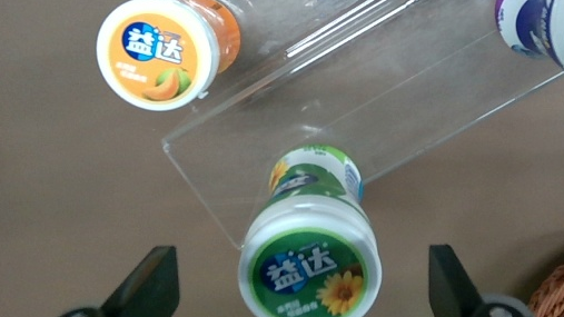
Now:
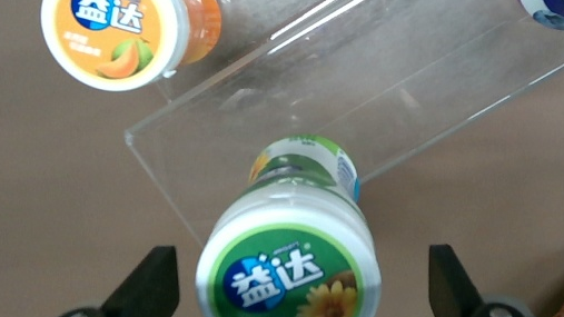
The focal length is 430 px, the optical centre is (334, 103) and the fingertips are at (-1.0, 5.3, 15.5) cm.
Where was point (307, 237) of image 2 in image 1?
[325, 238]
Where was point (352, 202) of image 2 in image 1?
[358, 208]
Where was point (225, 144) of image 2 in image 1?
[248, 150]
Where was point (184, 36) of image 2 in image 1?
[215, 62]
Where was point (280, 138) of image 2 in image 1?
[296, 147]
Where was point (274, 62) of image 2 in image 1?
[290, 83]
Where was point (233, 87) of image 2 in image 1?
[255, 103]
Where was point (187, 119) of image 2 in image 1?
[216, 130]
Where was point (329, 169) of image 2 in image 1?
[339, 177]
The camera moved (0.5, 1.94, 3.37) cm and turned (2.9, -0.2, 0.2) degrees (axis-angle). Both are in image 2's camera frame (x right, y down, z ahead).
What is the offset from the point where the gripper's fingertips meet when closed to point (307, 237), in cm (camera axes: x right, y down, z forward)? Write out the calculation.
In image 1: (325, 238)
Lens distortion: small
Corrected for the turn = (325, 238) rotated by (-2.9, 0.2, -0.2) degrees = (327, 262)
Disparity in y = 262 − 237 = 25 px
Pixels from centre = 262 − 103 = 159 px
Depth = (focal length × move down − pixels from centre × move ahead) / disparity = (430 × 1.94 − 159 × 3.37) / 25 = (834.2 − 535.83) / 25 = 298.37 / 25 = 11.9 cm
Right of the camera = (x − centre x) × depth / focal length = (307 − 334) × 11.9 / 430 = -0.7 cm
Down from the camera = (y − centre y) × depth / focal length = (237 − 103) × 11.9 / 430 = 3.7 cm
From the fingertips = (right, down, depth) − fingertips = (-0.7, 3.7, 11.9) − (-1.0, 5.3, 15.5) = (0.3, -1.6, -3.6) cm
Between the fingers? no
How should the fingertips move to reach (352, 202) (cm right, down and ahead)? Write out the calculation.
In image 1: (358, 208)
Lens distortion: small
Corrected for the turn = (358, 208) rotated by (-2.9, 0.2, -0.2) degrees = (360, 231)
Disparity in y = 231 − 202 = 29 px
Pixels from centre = 231 − 103 = 128 px
Depth = (focal length × move down − pixels from centre × move ahead) / disparity = (430 × 1.94 − 128 × 3.37) / 29 = (834.2 − 431.36) / 29 = 402.84 / 29 = 13.9 cm
Right of the camera = (x − centre x) × depth / focal length = (352 − 334) × 13.9 / 430 = 0.6 cm
Down from the camera = (y − centre y) × depth / focal length = (202 − 103) × 13.9 / 430 = 3.2 cm
From the fingertips = (right, down, depth) − fingertips = (0.6, 3.2, 13.9) − (-1.0, 5.3, 15.5) = (1.6, -2.1, -1.6) cm
Between the fingers? no
